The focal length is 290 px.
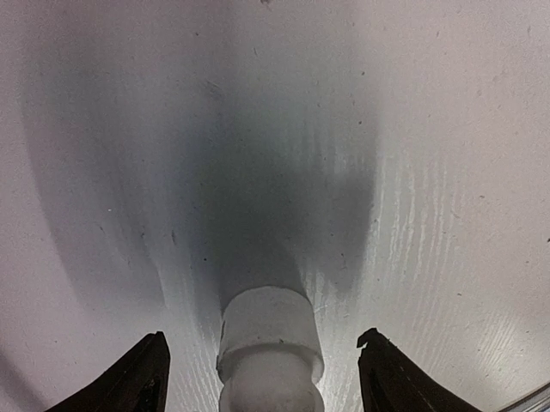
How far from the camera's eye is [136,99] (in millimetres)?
89

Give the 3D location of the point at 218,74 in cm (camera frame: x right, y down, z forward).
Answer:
(-1.6, -4.1, 8.7)

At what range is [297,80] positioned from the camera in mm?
89

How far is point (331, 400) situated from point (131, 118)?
0.180 meters

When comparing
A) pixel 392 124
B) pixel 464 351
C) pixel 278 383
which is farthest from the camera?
pixel 464 351

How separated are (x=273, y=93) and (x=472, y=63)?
0.080 meters

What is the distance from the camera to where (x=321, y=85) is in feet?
0.293

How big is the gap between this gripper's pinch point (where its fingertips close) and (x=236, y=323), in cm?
1.5

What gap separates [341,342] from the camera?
0.417 feet

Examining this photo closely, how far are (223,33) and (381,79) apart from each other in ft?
0.179

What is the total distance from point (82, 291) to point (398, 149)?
0.486 feet

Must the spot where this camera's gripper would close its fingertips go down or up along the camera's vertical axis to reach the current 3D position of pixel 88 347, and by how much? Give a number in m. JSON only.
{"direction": "down", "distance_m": 0.029}

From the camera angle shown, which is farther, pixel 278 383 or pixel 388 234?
pixel 388 234

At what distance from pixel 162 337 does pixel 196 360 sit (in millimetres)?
48

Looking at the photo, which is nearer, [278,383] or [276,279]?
[278,383]

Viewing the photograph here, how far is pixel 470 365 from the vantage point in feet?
0.481

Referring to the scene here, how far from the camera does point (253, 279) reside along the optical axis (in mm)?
113

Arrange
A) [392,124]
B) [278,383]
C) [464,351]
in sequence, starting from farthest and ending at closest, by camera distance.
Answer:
[464,351]
[392,124]
[278,383]

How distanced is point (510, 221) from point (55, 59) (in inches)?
8.31

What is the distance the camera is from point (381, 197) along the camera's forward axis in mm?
103

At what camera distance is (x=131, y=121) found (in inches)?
3.59

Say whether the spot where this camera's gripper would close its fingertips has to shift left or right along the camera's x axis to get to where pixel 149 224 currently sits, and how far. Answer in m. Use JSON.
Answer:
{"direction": "left", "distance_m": 0.045}

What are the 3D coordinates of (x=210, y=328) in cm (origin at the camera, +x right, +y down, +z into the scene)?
(-2.6, 5.7, 12.1)

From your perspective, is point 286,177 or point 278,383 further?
point 286,177

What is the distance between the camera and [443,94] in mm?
90

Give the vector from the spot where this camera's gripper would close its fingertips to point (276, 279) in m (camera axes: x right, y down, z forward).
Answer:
(0.003, -0.021, 0.020)

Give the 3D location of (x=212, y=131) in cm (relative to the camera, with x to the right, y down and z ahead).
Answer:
(-1.8, -2.3, 9.4)
